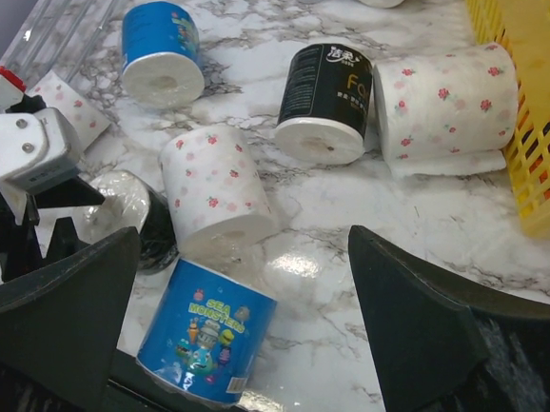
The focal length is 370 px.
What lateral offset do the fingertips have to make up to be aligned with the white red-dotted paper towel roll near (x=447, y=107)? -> Right: 187 millimeters.
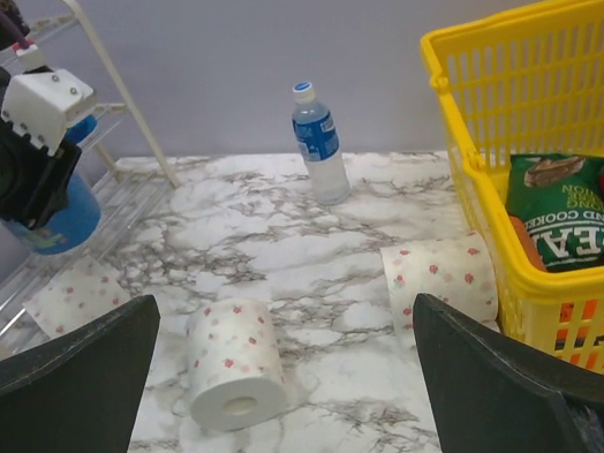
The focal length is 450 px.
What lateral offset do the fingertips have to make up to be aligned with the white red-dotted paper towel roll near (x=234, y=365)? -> Left: 63 millimeters.
